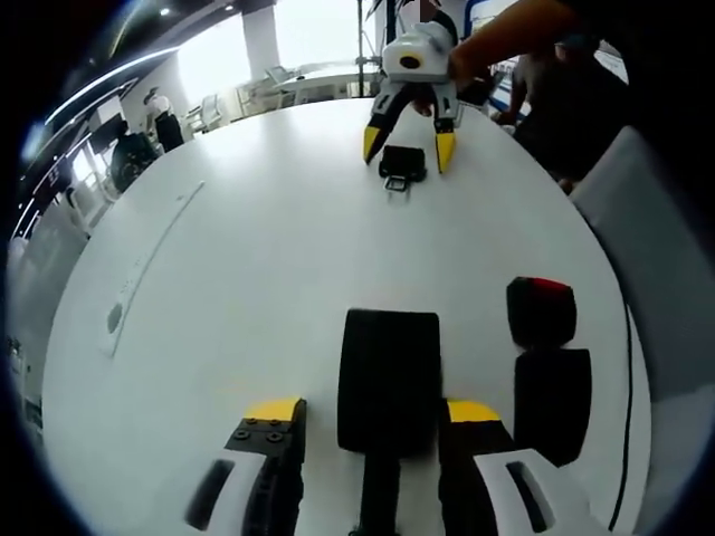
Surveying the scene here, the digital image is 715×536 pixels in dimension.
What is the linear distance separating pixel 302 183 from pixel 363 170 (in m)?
0.075

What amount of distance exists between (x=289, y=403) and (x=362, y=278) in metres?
0.105

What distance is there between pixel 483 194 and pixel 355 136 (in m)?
0.227

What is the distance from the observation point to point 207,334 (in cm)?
15.2

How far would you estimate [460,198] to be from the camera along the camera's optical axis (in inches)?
8.93

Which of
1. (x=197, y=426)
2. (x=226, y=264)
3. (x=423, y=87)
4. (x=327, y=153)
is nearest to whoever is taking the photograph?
(x=197, y=426)

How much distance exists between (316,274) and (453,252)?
0.111 meters

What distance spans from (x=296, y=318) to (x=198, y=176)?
38.0 centimetres

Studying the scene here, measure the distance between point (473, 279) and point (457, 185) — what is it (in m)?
0.131

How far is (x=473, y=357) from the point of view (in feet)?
0.452

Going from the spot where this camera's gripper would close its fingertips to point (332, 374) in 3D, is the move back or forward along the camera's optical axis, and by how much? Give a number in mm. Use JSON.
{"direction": "forward", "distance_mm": 21}

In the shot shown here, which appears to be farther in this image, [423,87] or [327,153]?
[327,153]

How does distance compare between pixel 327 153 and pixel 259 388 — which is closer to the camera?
pixel 259 388

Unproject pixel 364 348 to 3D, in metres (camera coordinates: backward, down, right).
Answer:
(-0.106, 0.029, -0.002)

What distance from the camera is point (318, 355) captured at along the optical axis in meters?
0.144

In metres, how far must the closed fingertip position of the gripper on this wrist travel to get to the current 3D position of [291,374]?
0.057

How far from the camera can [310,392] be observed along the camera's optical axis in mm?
131

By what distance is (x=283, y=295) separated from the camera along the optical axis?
17.0cm

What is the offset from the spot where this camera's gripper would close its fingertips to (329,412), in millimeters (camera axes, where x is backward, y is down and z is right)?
(-8, 17, -27)

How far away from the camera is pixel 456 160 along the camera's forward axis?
0.277 meters

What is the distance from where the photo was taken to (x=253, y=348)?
14.6 centimetres

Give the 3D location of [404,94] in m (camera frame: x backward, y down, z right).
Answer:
(-0.228, -0.244, 0.046)

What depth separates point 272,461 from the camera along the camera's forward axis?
0.055 metres

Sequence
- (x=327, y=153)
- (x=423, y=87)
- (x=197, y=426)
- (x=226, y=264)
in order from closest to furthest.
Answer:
(x=197, y=426) → (x=226, y=264) → (x=423, y=87) → (x=327, y=153)

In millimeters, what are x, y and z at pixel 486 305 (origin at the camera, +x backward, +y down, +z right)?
(-158, 15, 86)

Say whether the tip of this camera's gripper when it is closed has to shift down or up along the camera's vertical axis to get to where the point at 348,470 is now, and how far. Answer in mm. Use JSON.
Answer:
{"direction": "down", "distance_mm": 47}

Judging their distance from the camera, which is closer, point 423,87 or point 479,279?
point 479,279
